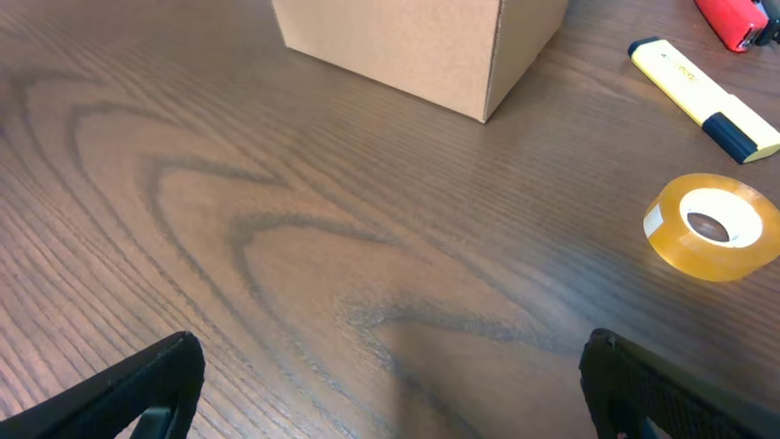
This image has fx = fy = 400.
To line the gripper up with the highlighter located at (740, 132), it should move 21 centimeters to the right and 2 centimeters up.
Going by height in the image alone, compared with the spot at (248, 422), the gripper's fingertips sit higher.
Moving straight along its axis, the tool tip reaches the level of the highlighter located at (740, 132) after 16 centimeters.
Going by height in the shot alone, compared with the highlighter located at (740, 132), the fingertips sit lower.
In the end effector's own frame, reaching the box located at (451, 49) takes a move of 4 centimeters to the right, 6 centimeters up and 19 centimeters forward.
